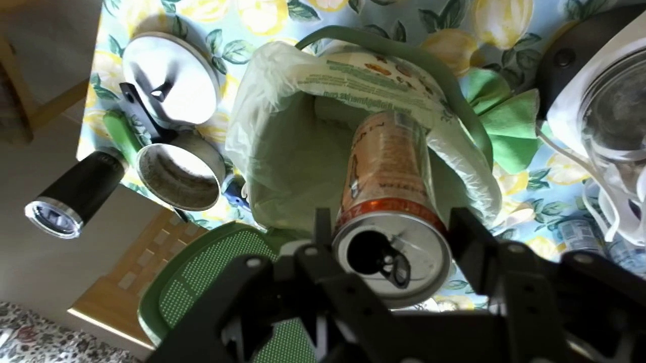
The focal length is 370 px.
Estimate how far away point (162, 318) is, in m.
0.293
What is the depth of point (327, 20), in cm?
49.2
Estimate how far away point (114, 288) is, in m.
0.919
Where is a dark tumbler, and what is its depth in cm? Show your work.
Location: (75, 193)
Opposite edges: (62, 175), (94, 214)
Size in pixels = √((94 - 62)² + (214 - 175)²) = 50 px
True size ≈ 9.0 cm
Distance from the camera = focal length × true size / size in pixels = 370 × 9.0 / 50 = 66.6 cm
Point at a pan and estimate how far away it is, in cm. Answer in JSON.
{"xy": [180, 177], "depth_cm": 76.5}
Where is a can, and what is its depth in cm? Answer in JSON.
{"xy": [386, 162], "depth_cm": 18.6}
